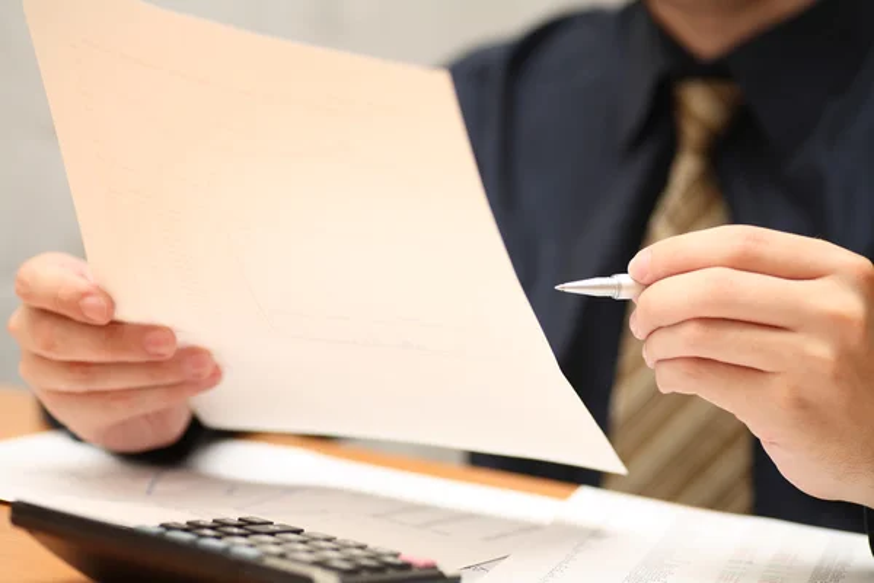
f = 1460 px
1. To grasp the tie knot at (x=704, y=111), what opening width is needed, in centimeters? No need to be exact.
around 5 centimeters
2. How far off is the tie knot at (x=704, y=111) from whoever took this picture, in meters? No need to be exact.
around 1.12 meters
